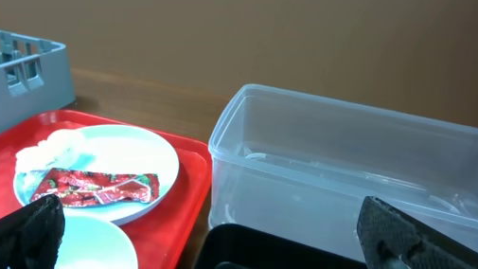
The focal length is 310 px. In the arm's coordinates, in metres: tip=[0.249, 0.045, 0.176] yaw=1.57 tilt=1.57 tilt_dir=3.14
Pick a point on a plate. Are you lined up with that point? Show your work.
Plate: pixel (122, 150)
Spot straight below the gripper: below the image
Offset right in the image: about -0.106 m
Offset up in the image: about 0.282 m
Image right, in the arm's axes = (cos(yaw), sin(yaw)) = (cos(1.57), sin(1.57)) = (0.001, 1.000)
Image up, in the arm's axes = (-sin(yaw), cos(yaw)) = (-1.000, 0.001)
Move = offset right * image right + offset up * image up = -0.106 * (0.001, 1.000) + 0.282 * (-1.000, 0.001) = (-0.282, -0.106) m
Target = tip + move = (0.249, 0.045) + (-0.282, -0.106) = (-0.033, -0.061) m
Length of the move = sqrt((-0.282)^2 + (-0.106)^2) = 0.301 m
Lined up (within 0.02 m)? 0.301 >= 0.02, so no
